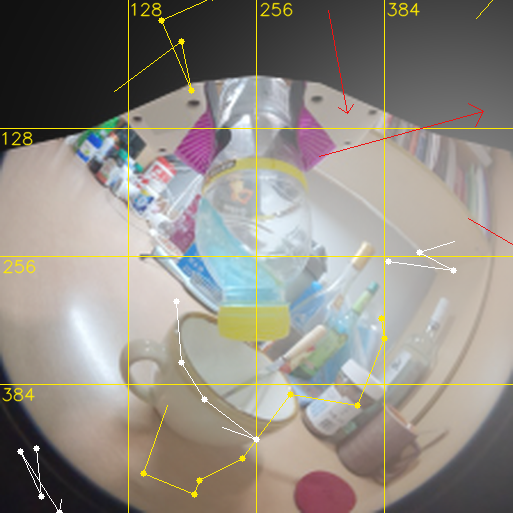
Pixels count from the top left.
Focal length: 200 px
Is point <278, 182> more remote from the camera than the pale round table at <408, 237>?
no
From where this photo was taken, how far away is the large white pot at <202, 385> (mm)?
Roughly 76 mm.
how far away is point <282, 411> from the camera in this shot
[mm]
About 107 mm.
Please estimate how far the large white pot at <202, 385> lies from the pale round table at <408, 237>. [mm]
Around 639 mm.
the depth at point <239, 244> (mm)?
I'd say 82 mm.
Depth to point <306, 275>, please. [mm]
Estimated at 336 mm.
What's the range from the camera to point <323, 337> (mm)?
341 mm from the camera.
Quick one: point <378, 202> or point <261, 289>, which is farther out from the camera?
The farther one is point <378, 202>.
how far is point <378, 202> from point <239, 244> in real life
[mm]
That's roughly 550 mm.
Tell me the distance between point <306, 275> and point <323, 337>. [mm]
Roughly 127 mm in a straight line.
